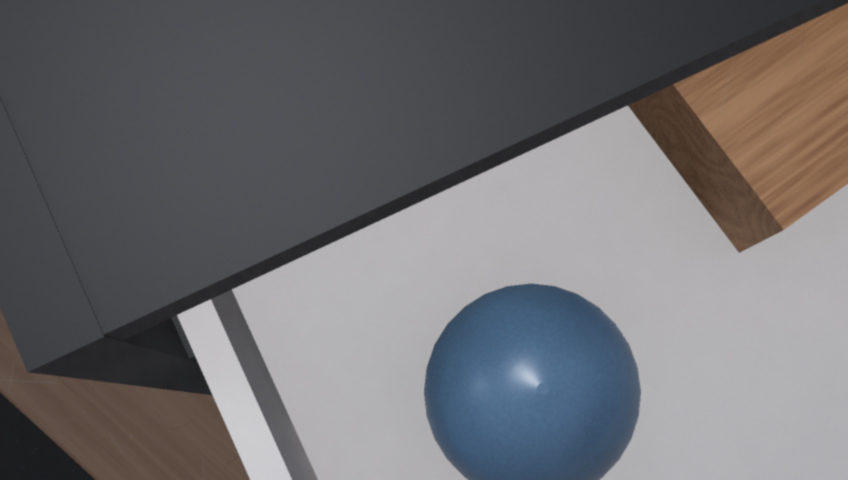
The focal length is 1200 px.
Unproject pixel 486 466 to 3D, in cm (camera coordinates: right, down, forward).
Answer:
(1.4, 5.1, 27.1)

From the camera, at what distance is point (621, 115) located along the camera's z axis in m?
0.33

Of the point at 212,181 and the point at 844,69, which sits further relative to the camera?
the point at 844,69

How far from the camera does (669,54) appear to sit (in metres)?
0.24

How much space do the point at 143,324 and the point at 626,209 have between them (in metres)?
0.14

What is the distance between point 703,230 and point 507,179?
54 millimetres

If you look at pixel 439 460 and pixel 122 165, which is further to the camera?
pixel 439 460

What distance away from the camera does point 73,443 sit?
680mm

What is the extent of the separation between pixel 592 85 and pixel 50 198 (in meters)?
0.11

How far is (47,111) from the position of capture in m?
0.24

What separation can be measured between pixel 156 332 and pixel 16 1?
86mm

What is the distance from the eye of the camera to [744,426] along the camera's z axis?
0.31 metres

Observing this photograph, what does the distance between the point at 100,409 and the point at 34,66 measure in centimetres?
47.7

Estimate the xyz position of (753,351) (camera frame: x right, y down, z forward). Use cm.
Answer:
(8.7, 2.9, 31.6)

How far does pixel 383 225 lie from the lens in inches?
12.62

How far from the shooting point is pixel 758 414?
314mm

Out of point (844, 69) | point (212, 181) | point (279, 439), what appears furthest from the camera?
point (844, 69)

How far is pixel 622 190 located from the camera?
12.70 inches

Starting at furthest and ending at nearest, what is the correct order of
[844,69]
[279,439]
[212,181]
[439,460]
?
1. [439,460]
2. [844,69]
3. [279,439]
4. [212,181]

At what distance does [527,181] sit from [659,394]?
6.6 centimetres

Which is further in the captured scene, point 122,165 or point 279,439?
point 279,439

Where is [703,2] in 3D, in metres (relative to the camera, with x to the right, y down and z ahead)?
(0.056, -0.048, 0.241)

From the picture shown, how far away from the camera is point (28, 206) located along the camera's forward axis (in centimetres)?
23.3
